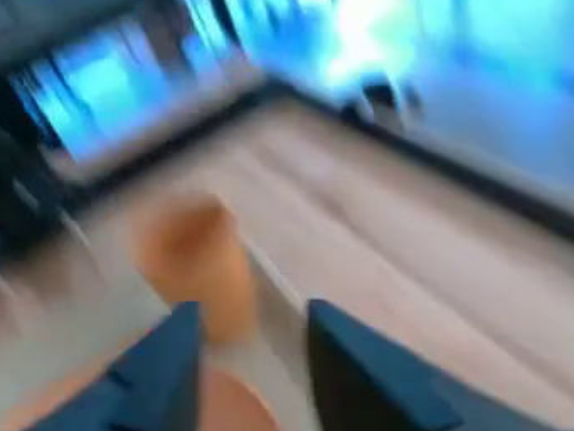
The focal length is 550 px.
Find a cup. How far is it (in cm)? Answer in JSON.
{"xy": [189, 236], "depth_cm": 43.0}
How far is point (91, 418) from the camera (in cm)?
6.1
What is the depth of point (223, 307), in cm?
40.7
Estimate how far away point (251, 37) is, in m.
3.291
